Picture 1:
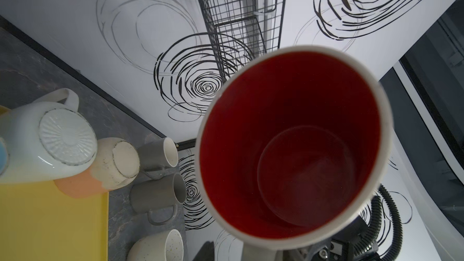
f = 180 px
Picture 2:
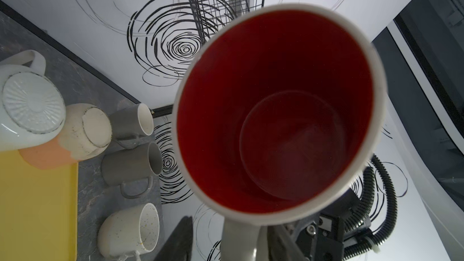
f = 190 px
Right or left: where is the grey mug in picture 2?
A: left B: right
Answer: A
